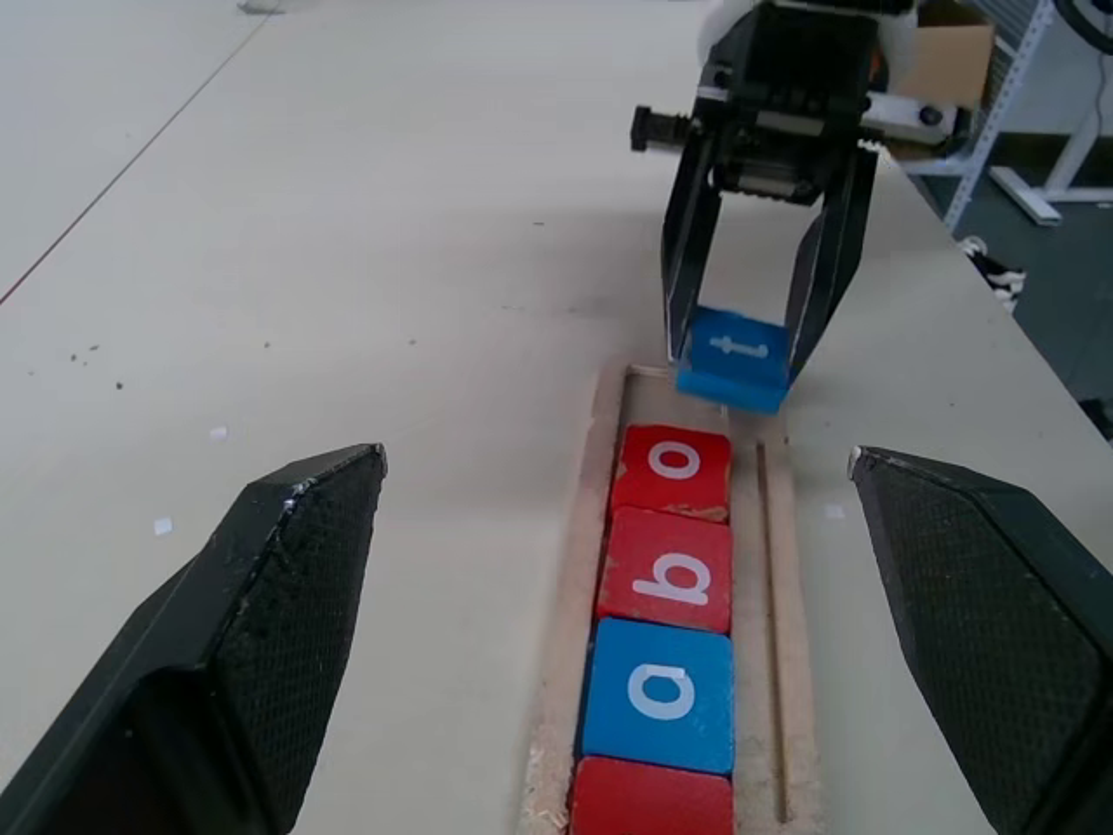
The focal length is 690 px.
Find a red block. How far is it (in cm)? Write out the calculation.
Location: (666, 566)
Opposite edges: (605, 561), (731, 577)
Span in pixels = sqrt((731 - 605)^2 + (577 - 561)^2) = 127 px
Real span ≈ 3.0 cm
Depth = focal length * real span / span in pixels = 690 * 3.0 / 127 = 16.3 cm
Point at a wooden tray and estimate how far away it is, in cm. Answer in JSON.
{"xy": [778, 795], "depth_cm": 13.5}
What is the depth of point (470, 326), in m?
0.24
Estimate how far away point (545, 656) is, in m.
0.15
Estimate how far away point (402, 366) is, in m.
0.23
